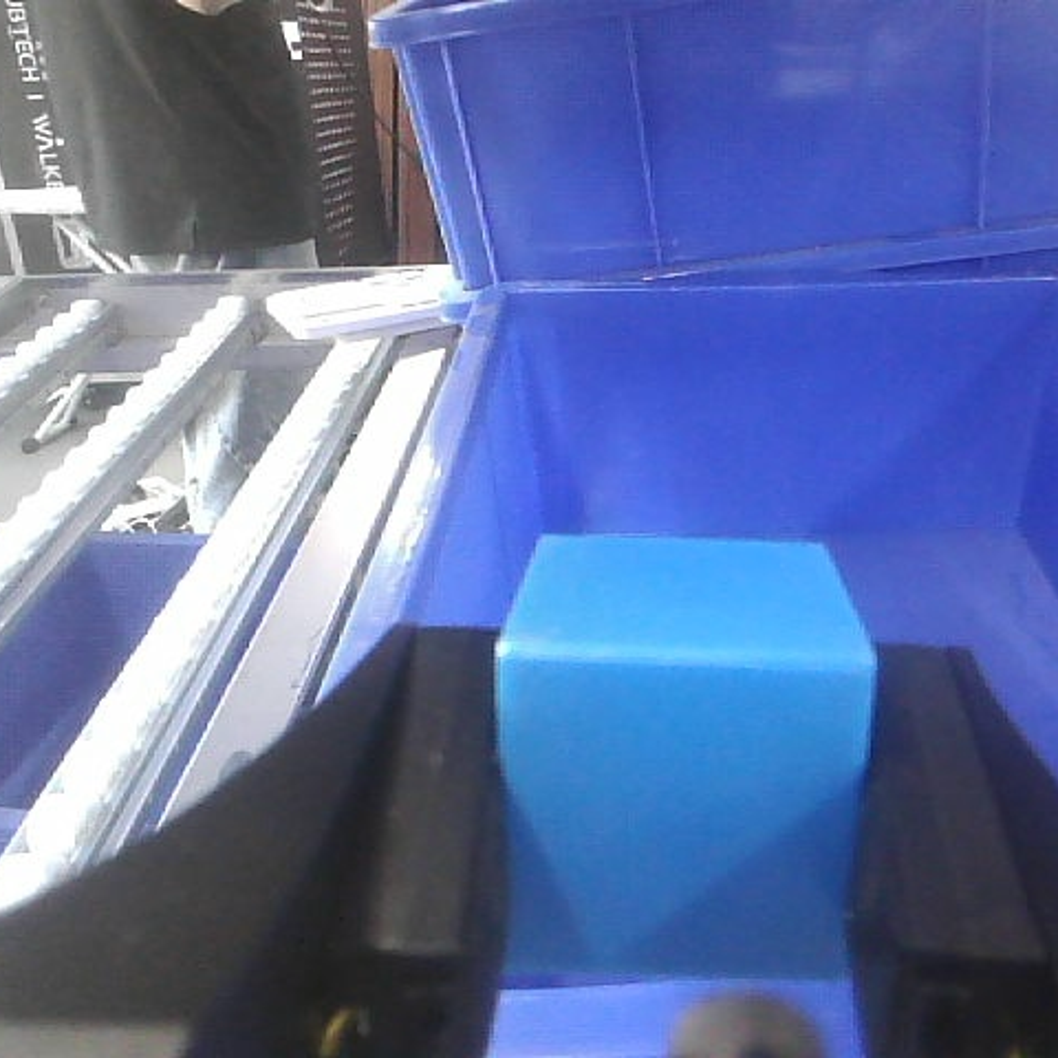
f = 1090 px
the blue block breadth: 3 centimeters
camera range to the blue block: 10 centimeters
